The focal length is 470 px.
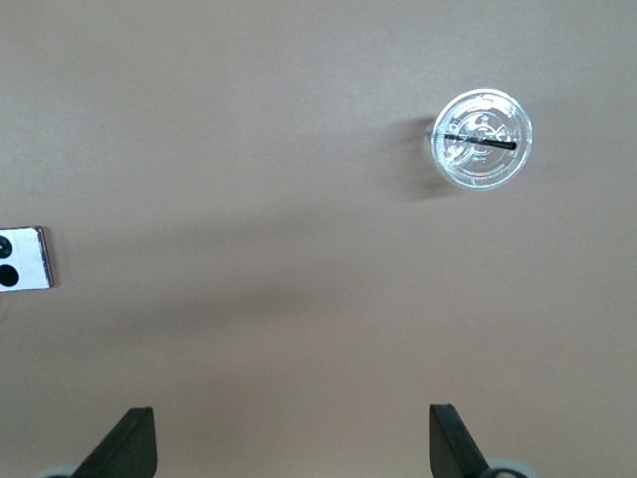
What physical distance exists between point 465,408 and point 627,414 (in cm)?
23.3

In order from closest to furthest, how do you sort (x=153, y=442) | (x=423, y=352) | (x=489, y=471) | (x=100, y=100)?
(x=489, y=471) < (x=153, y=442) < (x=100, y=100) < (x=423, y=352)

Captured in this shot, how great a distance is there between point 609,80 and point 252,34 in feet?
1.458

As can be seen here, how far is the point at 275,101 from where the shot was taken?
0.590m

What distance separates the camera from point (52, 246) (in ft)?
2.092

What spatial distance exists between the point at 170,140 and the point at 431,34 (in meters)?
0.353

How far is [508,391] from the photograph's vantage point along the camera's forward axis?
656mm

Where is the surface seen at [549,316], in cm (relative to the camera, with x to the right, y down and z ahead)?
(31.7, 10.6, 63.1)

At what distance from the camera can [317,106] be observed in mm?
589

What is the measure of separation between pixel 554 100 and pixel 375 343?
392mm

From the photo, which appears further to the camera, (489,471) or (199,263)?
(199,263)

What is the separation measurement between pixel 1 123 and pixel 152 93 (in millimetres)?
205

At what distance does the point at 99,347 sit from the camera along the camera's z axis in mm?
666

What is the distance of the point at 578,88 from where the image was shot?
0.572 m

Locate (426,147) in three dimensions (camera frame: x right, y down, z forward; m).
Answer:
(0.138, -0.116, 0.594)

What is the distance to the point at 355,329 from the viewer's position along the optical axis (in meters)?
0.645

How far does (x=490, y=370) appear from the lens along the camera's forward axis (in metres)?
0.650

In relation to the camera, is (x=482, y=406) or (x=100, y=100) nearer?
(x=100, y=100)

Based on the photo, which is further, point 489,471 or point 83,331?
point 83,331

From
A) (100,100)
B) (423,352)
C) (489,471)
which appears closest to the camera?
(489,471)

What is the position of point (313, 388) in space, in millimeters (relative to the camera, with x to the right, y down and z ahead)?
(-7, 214, 666)

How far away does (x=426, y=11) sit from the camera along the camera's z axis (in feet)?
1.842

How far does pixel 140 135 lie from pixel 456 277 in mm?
457
